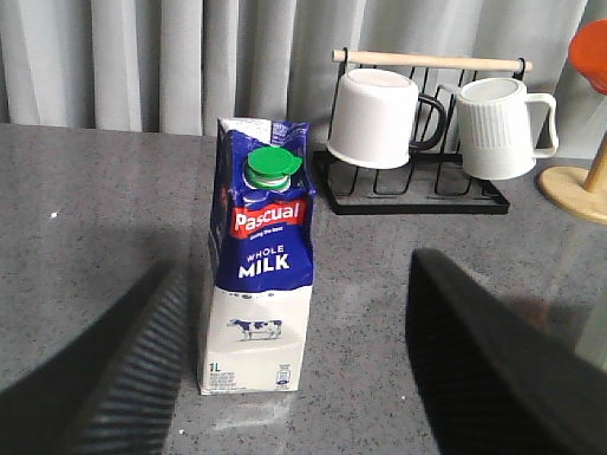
Operator: The green cap width?
A. 9 millimeters B. 17 millimeters C. 33 millimeters
Robot: C.
Operator: What's the z-distance of the green cap from the camera?
A. 247 millimeters B. 370 millimeters C. 553 millimeters D. 828 millimeters
Robot: B.
